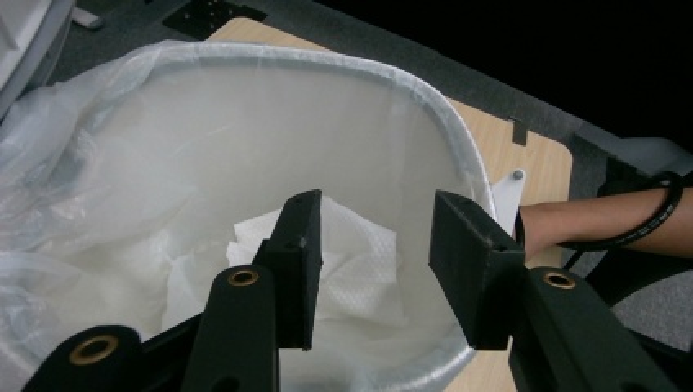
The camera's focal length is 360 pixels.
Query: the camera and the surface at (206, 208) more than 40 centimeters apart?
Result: no
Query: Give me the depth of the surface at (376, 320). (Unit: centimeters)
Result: about 23.0 centimeters
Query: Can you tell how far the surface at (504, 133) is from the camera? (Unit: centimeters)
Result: about 53.8 centimeters
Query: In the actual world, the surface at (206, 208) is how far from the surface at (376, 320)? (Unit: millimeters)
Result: about 146 millimeters
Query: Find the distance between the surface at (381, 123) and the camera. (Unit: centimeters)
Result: about 22.9 centimeters
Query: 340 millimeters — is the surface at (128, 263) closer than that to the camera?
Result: yes
